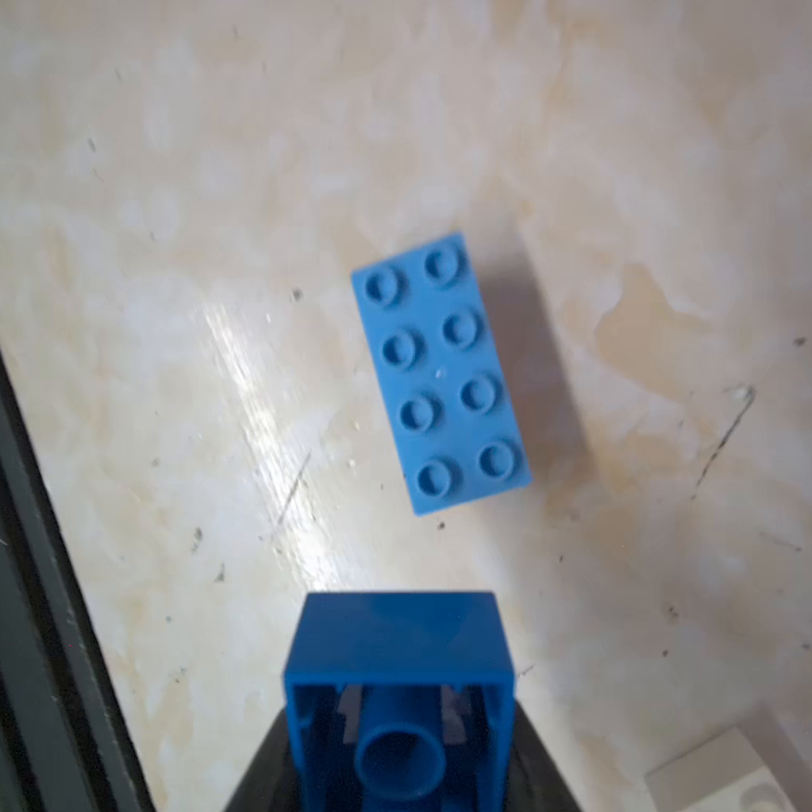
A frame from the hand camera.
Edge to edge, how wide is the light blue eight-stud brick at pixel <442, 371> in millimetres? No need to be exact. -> 31
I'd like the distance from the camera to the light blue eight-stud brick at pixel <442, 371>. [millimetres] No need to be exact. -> 136
